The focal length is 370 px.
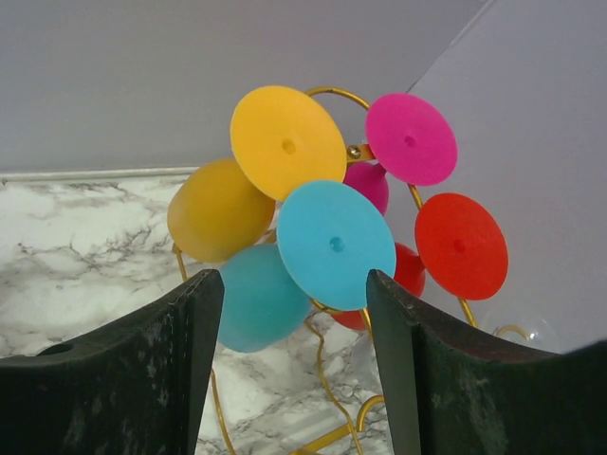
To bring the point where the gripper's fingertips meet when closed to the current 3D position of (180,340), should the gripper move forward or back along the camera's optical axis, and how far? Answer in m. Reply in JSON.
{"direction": "back", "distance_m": 0.048}

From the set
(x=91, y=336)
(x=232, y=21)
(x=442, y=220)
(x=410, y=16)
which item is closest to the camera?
(x=91, y=336)

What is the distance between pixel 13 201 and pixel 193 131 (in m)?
0.237

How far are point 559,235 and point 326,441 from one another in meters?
0.380

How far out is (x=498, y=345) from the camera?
2.84 inches

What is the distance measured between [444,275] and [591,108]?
24.6 cm

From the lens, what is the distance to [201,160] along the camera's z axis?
0.565 m

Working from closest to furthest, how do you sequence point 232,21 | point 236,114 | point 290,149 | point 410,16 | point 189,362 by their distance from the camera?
point 189,362 → point 236,114 → point 290,149 → point 232,21 → point 410,16

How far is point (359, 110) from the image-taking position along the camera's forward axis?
545 millimetres

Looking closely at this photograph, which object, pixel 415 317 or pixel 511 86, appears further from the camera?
pixel 511 86

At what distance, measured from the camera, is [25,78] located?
347 millimetres

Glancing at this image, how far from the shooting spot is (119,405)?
6.9 centimetres

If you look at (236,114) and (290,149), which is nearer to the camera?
(236,114)

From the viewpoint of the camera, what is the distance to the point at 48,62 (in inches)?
13.30

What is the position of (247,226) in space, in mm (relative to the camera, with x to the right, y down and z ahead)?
(-45, -3, 281)

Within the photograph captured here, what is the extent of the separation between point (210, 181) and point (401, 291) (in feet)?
0.654

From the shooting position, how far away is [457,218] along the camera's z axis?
0.256 m

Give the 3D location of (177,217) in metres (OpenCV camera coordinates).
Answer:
(-0.104, -0.010, 0.302)

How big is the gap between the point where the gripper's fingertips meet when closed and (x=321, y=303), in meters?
0.049

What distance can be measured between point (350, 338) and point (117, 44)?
470 millimetres

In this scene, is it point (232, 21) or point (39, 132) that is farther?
point (39, 132)

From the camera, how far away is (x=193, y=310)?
0.111 m

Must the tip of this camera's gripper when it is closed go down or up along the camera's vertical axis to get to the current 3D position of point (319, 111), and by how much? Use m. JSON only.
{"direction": "up", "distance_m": 0.093}

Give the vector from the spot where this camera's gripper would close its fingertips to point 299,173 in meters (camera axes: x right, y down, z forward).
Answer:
(0.002, -0.052, 0.064)

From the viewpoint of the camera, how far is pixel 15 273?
0.430 metres

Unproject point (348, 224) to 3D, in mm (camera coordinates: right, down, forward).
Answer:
(24, -3, 213)

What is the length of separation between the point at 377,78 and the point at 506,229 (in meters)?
0.248
